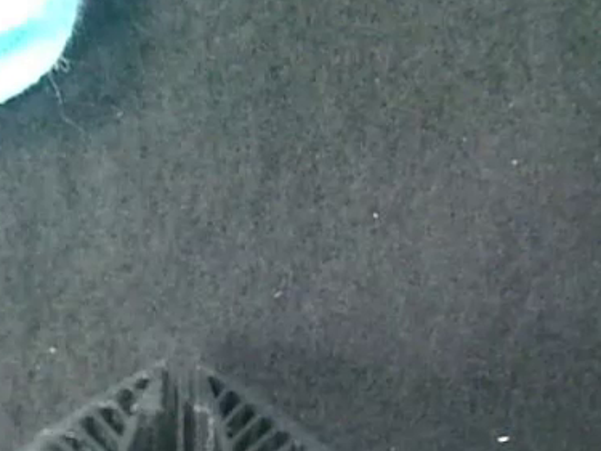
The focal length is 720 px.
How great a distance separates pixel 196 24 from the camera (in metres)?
0.159

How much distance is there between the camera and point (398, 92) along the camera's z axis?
6.20 inches

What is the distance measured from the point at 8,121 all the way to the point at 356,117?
2.94 inches

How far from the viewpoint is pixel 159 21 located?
15.9 centimetres

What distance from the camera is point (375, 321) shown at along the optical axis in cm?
15.0

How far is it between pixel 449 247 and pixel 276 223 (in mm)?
36

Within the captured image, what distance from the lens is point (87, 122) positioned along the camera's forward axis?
155 mm

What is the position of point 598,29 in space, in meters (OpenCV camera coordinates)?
(0.062, -0.040, 0.161)

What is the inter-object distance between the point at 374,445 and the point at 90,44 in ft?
0.342

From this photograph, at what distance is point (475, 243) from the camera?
15.3 cm

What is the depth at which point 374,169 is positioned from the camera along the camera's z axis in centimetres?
15.5

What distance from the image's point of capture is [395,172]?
0.155 meters

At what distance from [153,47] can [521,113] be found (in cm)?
7.9

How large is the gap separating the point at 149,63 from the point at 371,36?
4.8cm

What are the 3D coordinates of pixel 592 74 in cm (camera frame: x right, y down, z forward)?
(6.0, -3.1, 15.9)

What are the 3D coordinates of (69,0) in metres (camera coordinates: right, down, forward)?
(-0.048, -0.047, 0.153)

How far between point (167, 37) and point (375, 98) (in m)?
0.047

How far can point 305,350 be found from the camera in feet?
0.488
